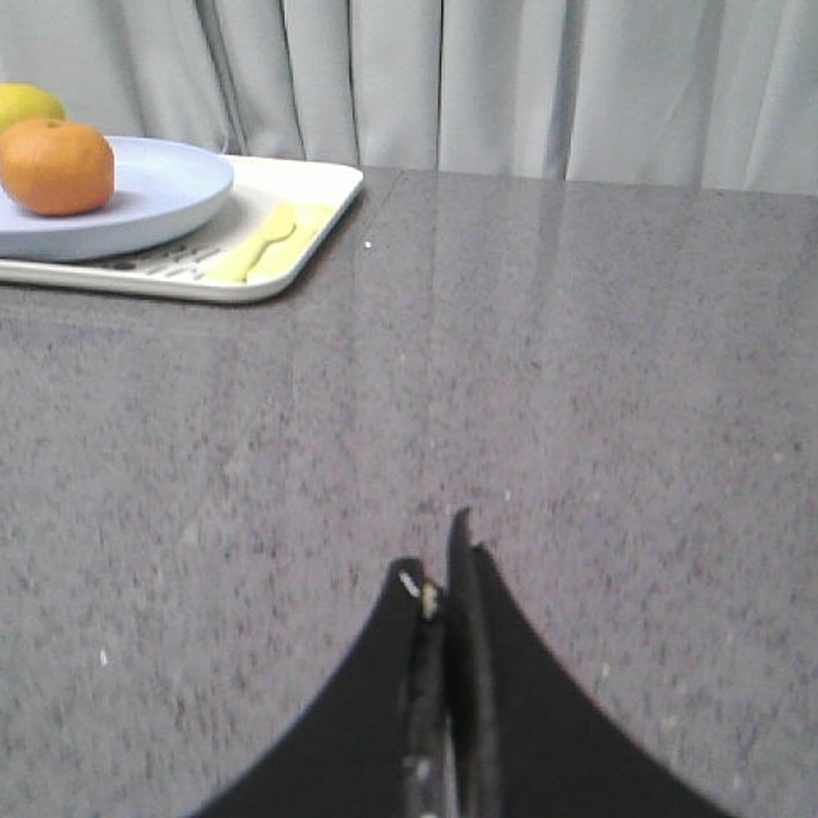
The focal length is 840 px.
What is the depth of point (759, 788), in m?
0.219
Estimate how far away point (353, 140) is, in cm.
74.7
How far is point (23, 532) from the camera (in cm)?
29.7
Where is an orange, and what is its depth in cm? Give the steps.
Position in the image: (55, 166)
Edges: (55, 120), (55, 215)
Apparent size = 215 - 120 = 95 px
Actual size: about 6.1 cm
Depth = focal length * actual size / apparent size = 840 * 6.1 / 95 = 53.9 cm
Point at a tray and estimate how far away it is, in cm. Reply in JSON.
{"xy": [169, 271], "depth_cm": 50.5}
